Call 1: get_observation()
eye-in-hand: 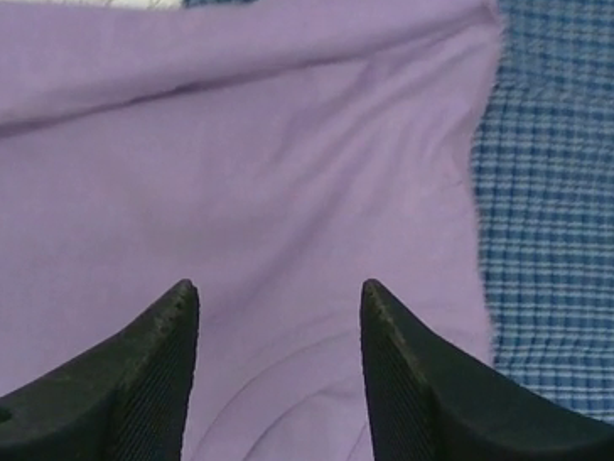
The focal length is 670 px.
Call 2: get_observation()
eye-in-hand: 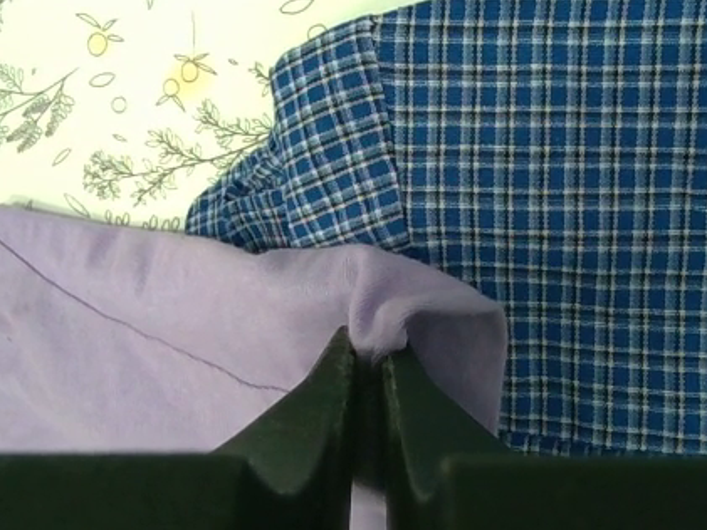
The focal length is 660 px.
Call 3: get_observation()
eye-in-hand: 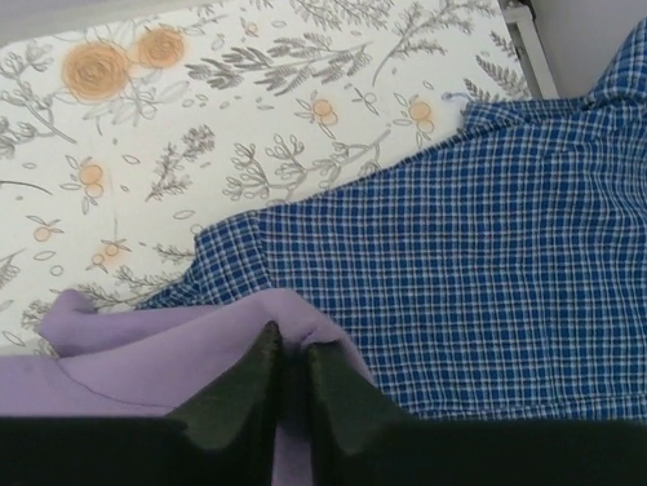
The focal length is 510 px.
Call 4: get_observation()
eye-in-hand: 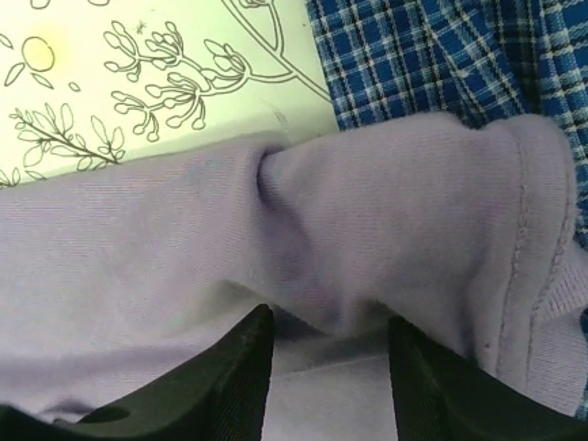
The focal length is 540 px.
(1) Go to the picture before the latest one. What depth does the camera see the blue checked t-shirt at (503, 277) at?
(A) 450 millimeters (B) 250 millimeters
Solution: (B)
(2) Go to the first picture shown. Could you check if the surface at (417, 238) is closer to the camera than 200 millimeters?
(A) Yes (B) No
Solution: (B)
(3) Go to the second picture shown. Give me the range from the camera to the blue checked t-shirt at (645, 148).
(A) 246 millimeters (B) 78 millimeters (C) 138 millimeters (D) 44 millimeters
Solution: (C)
